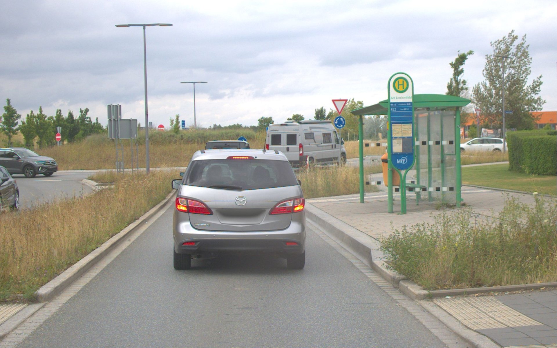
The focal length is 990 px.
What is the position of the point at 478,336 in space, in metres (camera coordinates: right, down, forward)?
(1.68, 1.37, 8.27)

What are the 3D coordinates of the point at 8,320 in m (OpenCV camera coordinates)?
(-2.45, 1.36, 9.09)

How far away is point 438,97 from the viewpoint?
21149mm

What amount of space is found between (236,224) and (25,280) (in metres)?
2.69

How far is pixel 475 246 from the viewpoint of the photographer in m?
10.7

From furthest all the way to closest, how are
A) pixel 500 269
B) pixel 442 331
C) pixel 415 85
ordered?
1. pixel 415 85
2. pixel 500 269
3. pixel 442 331

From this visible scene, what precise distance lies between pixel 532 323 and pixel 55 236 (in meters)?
8.44

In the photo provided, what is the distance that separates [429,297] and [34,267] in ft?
15.1

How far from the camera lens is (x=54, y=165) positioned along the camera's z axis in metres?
51.7

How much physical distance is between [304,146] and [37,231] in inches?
1323

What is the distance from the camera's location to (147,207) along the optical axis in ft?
78.0

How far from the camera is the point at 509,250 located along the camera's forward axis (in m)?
10.9

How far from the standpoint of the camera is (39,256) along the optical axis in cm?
1267

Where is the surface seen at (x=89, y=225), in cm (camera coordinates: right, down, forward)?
(-315, 92, 1672)

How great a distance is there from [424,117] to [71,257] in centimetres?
962

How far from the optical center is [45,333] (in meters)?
8.47

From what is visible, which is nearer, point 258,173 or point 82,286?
point 82,286

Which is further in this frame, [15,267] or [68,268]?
[68,268]

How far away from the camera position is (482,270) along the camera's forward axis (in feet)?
34.7

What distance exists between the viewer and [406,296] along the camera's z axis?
10.8m

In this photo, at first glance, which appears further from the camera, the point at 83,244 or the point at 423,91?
the point at 423,91

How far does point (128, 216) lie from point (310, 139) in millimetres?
28665

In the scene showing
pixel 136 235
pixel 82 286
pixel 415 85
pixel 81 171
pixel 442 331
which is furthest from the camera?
pixel 81 171
